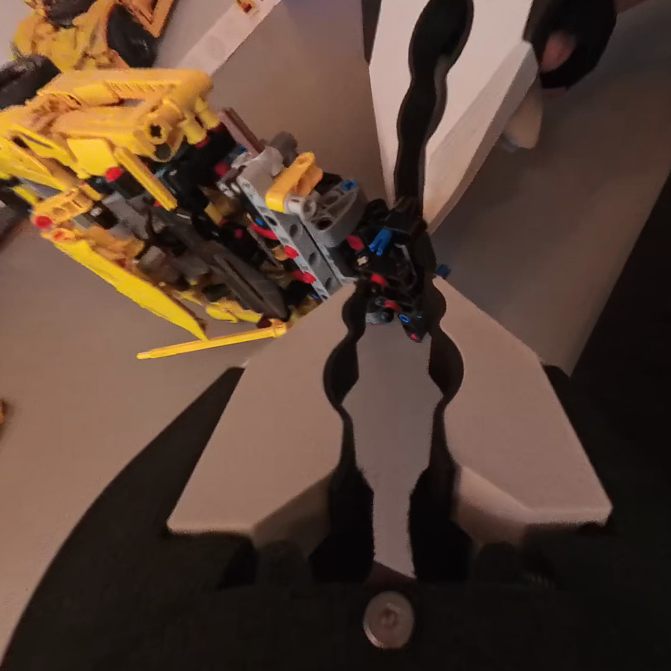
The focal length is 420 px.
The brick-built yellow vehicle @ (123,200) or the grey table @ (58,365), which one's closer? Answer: The brick-built yellow vehicle.
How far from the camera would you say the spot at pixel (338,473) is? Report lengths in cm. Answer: 7.3 cm.
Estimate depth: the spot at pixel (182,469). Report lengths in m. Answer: 0.077 m.
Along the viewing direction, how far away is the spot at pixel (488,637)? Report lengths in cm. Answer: 4.7 cm.
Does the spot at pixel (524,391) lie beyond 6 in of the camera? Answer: No.
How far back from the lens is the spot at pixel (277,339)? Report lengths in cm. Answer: 10.7 cm.
